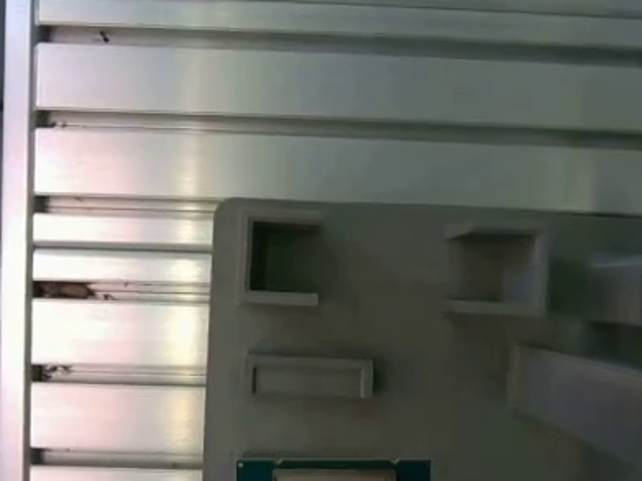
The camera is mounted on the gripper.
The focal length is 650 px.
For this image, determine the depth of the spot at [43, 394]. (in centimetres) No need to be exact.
29 cm

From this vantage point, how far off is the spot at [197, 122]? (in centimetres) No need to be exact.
31 cm

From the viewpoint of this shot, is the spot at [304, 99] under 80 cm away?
Yes

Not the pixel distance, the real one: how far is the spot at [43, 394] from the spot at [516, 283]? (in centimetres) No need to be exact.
22 cm

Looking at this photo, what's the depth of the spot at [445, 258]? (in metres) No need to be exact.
0.30 m

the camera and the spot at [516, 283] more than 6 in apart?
Yes

